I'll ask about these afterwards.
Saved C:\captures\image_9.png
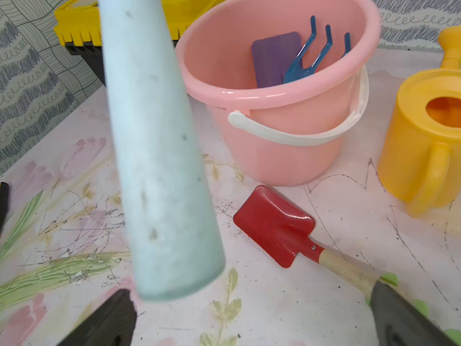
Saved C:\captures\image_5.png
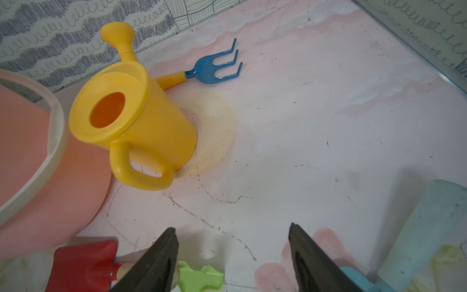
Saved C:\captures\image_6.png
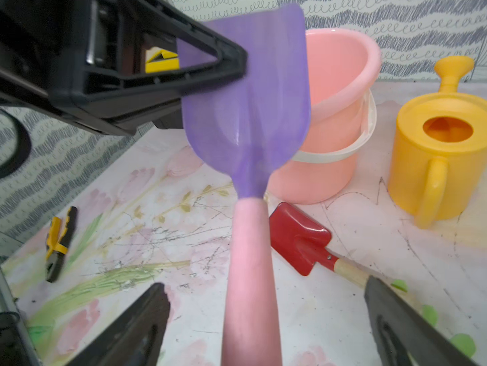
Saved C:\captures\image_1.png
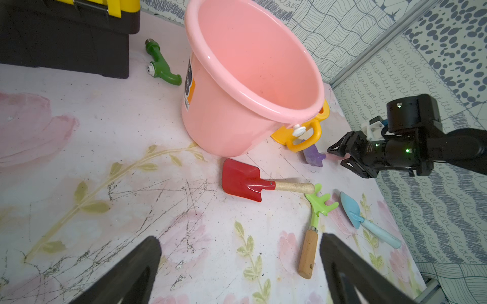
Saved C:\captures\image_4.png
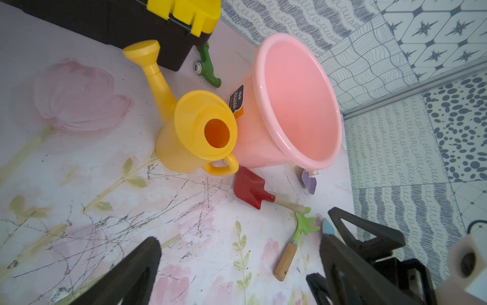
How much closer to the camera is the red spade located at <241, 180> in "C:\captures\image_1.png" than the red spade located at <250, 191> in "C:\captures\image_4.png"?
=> 0.056 m
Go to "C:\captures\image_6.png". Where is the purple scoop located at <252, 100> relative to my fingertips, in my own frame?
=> 0.008 m to the left, 0.061 m up, 0.069 m forward
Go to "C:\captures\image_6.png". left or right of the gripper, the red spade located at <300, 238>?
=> right
